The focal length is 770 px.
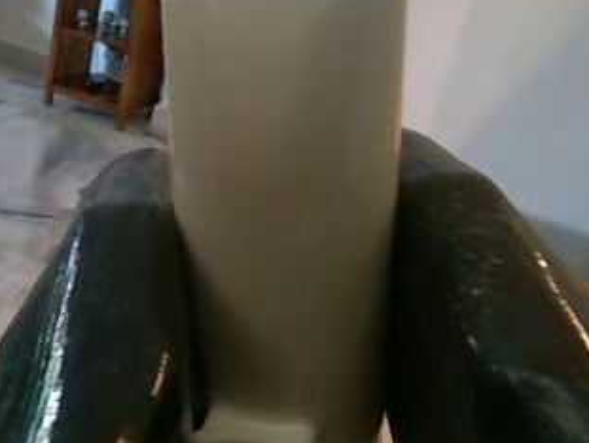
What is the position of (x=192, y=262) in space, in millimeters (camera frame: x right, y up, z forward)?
(-9, -4, 69)

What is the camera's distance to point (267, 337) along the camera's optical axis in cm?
7.1

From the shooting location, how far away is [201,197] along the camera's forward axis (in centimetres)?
6.6

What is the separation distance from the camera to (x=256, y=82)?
6.3 centimetres

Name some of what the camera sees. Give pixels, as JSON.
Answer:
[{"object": "dustpan handle", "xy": [288, 21]}]

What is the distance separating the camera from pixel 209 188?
2.59 inches

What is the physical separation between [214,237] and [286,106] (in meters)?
0.013

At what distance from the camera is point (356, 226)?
6.8cm

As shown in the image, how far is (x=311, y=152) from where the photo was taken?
0.064 m

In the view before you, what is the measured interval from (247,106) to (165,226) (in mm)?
14

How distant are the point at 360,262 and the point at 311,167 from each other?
1.0 centimetres

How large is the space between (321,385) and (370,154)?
2.2 cm

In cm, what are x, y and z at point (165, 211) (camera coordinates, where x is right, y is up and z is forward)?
(-1.2, 0.1, 7.0)

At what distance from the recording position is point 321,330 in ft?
0.233

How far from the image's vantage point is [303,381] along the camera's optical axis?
0.072 meters
